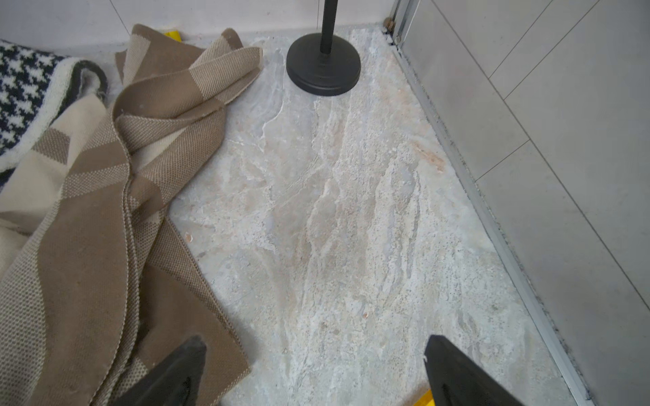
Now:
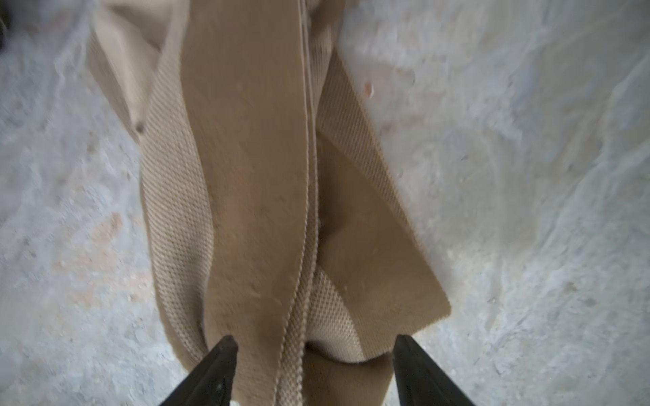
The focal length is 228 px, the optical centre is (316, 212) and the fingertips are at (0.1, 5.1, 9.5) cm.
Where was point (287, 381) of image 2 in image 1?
out of view
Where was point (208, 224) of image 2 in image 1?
[41, 347]
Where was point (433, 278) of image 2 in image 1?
[235, 347]
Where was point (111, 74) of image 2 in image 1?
out of view
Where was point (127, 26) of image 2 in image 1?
[4, 223]
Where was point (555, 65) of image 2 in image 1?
[280, 214]
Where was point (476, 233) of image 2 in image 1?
[265, 307]
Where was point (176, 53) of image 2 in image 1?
[39, 237]
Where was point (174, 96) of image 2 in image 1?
[30, 262]
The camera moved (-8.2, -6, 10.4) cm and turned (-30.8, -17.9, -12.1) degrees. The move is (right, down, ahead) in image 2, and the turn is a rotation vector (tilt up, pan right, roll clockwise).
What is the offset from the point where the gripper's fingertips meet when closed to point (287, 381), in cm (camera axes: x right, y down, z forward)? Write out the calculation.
Match in image 1: out of view, so can't triangulate
Depth by eye ≈ 11.0 cm
Right of the camera ≈ -1.4 cm
Down from the camera ≈ 7.6 cm
Offset = (right, down, depth) − fingertips = (-1.4, 7.6, 11.0) − (0.1, 5.1, 9.5) = (-1.5, 2.5, 1.5) cm
Is that point where the fingertips would close? no
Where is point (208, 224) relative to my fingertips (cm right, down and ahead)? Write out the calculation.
Match in image 1: (41, 347)
Lens distortion: small, but non-square pixels can throw off triangulation
Depth by eye ≈ 13.4 cm
Right of the camera = (x − centre x) × depth / focal length = (208 − 316) × 13.4 / 228 = -6.3 cm
Down from the camera = (y − centre y) × depth / focal length = (224 − 212) × 13.4 / 228 = 0.7 cm
Offset = (right, down, depth) − fingertips = (-6.3, 0.7, 13.4) − (0.1, 5.1, 9.5) = (-6.4, -4.4, 3.9) cm
Is that point where the fingertips would close? no
